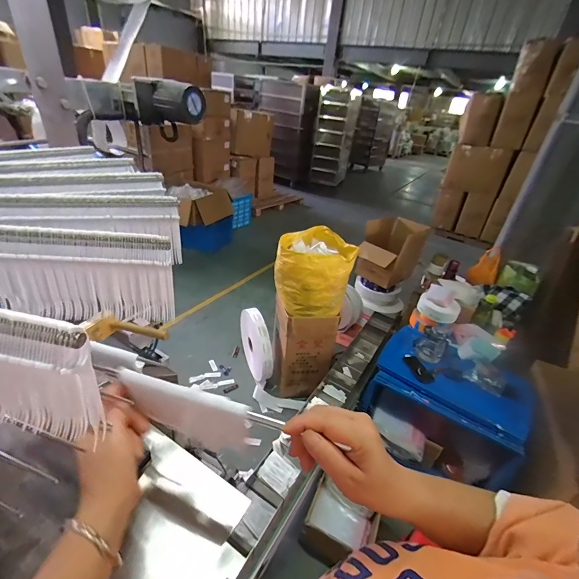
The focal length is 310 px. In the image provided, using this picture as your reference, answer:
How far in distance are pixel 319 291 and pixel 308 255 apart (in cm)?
17.6

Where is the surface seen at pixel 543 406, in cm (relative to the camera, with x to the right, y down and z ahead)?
(120.1, 55.6, 148.7)

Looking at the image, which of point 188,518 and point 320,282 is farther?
point 320,282

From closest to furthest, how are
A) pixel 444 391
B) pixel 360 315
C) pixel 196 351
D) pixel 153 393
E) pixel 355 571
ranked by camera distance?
pixel 355 571 < pixel 153 393 < pixel 444 391 < pixel 196 351 < pixel 360 315

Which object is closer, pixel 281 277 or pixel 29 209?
pixel 29 209

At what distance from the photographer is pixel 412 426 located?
143.0cm

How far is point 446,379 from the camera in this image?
56.52 inches

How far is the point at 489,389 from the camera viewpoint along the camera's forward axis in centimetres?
139.2

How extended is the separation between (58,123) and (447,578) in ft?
2.645

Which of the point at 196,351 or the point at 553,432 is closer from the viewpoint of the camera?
the point at 553,432

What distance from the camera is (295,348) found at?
61.44 inches

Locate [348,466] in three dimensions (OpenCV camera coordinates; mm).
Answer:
(51, 153, 270)

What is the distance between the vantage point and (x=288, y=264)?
138.1 cm

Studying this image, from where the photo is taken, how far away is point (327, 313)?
1453mm

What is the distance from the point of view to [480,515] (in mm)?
324

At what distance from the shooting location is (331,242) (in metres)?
1.655

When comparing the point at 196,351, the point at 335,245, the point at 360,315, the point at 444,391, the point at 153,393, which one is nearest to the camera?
the point at 153,393

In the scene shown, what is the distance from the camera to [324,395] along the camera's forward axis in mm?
1347

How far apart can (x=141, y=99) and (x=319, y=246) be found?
102.1 cm

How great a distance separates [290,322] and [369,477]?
120.9 cm

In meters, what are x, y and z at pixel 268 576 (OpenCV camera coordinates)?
(-0.069, 0.955, 1.047)

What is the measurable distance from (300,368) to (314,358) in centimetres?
9.7

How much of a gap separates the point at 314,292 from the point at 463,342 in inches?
34.53
